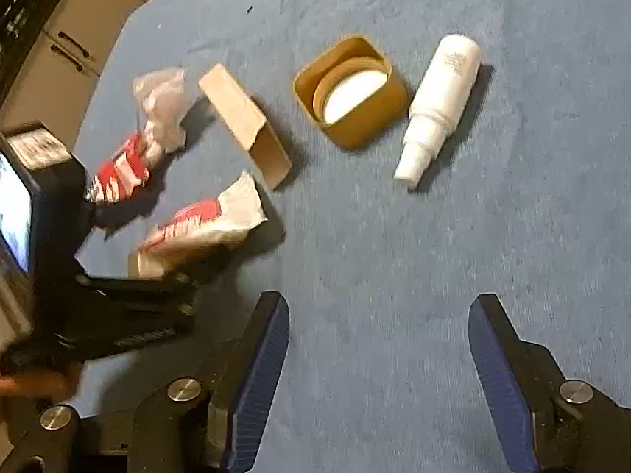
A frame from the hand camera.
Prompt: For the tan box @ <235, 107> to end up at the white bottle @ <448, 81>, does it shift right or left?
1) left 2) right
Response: 2

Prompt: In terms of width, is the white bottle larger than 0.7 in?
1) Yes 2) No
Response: 1

